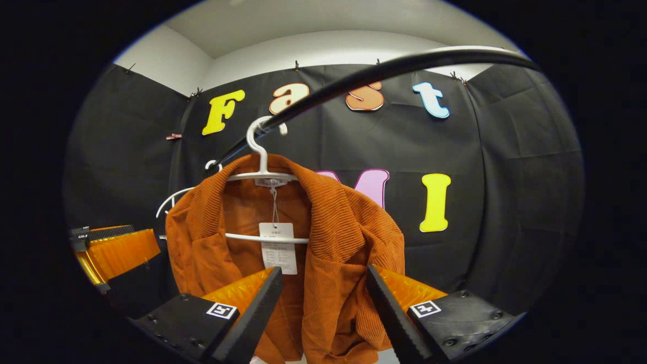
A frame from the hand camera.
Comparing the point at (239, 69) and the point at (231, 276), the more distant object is the point at (239, 69).
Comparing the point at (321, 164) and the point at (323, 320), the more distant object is the point at (321, 164).
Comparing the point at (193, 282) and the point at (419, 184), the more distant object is the point at (419, 184).
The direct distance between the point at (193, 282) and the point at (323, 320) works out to 207 mm.
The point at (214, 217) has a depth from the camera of 189 mm.
